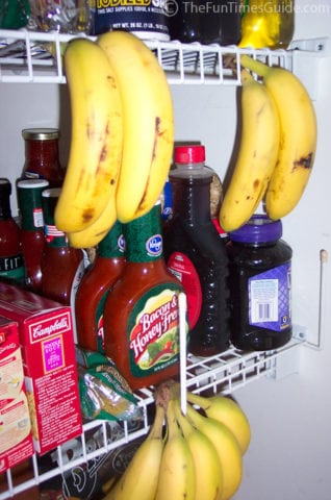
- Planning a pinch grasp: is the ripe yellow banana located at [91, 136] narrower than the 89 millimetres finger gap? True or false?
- true
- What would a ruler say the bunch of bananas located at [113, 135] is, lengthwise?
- approx. 191 millimetres
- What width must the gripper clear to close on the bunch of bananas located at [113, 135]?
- approx. 89 millimetres
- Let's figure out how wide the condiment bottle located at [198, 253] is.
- approx. 69 millimetres
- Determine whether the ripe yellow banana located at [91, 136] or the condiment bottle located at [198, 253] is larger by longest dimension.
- the condiment bottle
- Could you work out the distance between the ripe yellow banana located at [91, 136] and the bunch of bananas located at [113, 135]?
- approx. 21 millimetres
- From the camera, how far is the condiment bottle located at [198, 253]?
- approx. 828 millimetres
